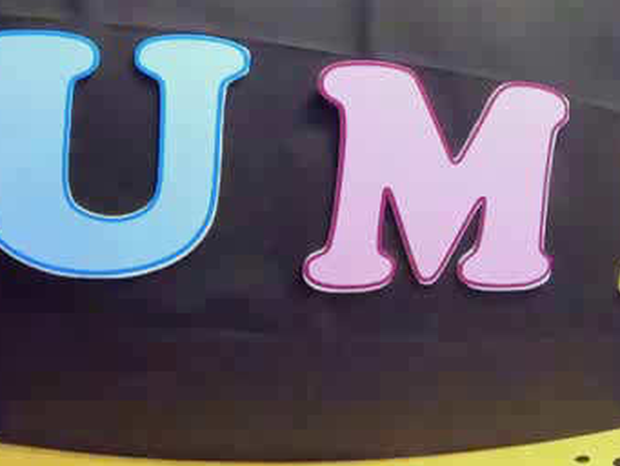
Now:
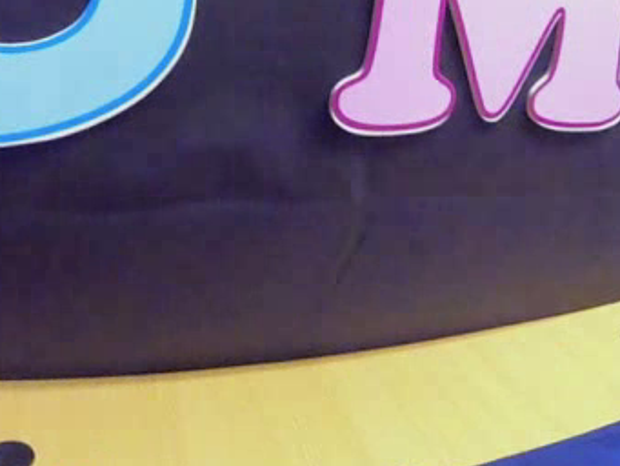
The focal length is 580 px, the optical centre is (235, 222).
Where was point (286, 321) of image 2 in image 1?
[275, 422]
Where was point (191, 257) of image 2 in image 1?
[208, 366]
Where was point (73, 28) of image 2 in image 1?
[144, 210]
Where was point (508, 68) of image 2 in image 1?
[437, 245]
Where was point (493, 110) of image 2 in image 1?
[427, 275]
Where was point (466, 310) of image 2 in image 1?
[423, 428]
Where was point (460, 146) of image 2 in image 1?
[404, 301]
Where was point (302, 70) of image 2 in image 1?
[286, 244]
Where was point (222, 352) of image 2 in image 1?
[226, 441]
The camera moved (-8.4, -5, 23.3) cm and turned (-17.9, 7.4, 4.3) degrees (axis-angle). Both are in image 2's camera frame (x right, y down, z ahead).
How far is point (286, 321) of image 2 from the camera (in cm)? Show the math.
Same point in image 1: (275, 422)
Lens distortion: too large to triangulate
Depth by eye ≈ 57.0 cm
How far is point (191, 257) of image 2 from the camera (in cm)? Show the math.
Same point in image 1: (208, 366)
Lens distortion: too large to triangulate
Depth by eye ≈ 49.9 cm
